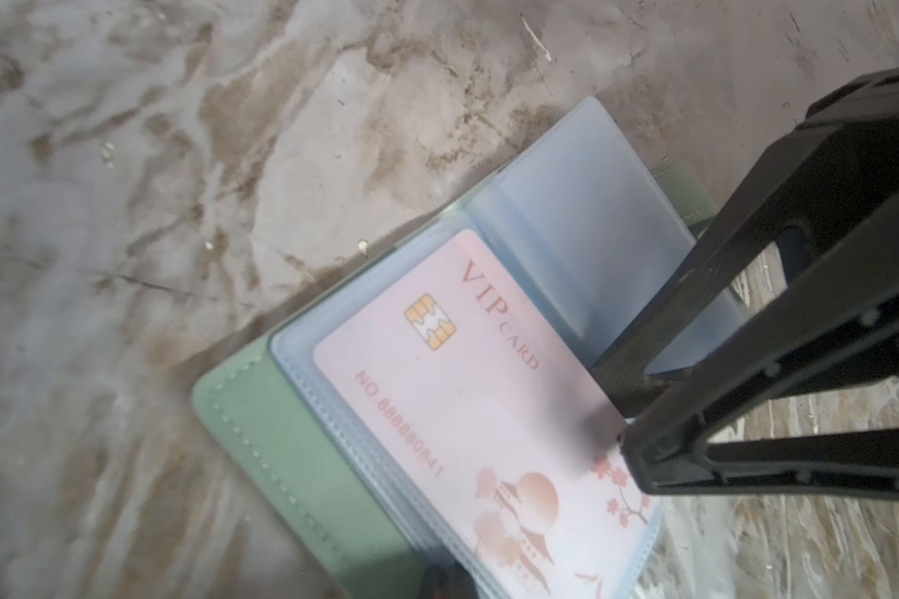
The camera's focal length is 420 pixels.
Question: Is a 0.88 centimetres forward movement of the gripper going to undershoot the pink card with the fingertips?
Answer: yes

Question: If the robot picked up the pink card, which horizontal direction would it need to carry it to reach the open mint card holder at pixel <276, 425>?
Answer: left

